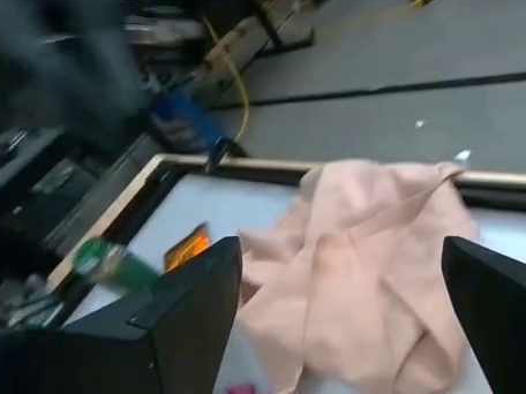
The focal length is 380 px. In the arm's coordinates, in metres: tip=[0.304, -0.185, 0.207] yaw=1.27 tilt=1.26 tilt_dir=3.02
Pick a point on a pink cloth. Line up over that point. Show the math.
Pink cloth: at (362, 280)
Where the gripper would land: below the picture
Offset right in the picture ≈ -0.066 m
Offset up in the picture ≈ 0.129 m
Picture right, in the arm's axes = (cos(yaw), sin(yaw)) = (cos(1.27), sin(1.27)) = (0.296, 0.955)
Picture up, in the arm's axes = (-sin(yaw), cos(yaw)) = (-0.955, 0.296)
Move = offset right * picture right + offset up * picture up = -0.066 * (0.296, 0.955) + 0.129 * (-0.955, 0.296) = (-0.143, -0.025) m
New position = tip + move = (0.304, -0.185) + (-0.143, -0.025) = (0.161, -0.210) m
Length of the move = sqrt((-0.143)^2 + (-0.025)^2) = 0.145 m
Lined up before moving (within 0.02 m)? 0.145 >= 0.02, so no
